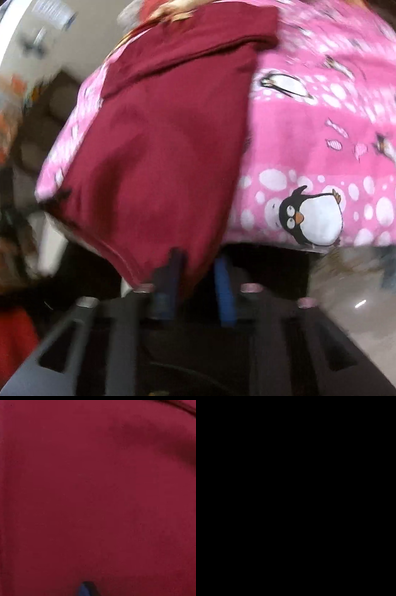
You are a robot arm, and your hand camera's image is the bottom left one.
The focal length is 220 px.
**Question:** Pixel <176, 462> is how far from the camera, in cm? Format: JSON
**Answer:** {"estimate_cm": 22.5}

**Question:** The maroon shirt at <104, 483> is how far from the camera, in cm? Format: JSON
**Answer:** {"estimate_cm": 16.3}

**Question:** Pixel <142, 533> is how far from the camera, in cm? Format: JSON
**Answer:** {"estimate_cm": 15.6}

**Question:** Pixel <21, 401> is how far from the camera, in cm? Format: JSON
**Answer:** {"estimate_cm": 18.0}

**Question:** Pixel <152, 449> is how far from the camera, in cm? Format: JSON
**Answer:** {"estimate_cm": 21.6}

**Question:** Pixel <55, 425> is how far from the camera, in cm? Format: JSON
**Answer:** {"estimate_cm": 17.7}

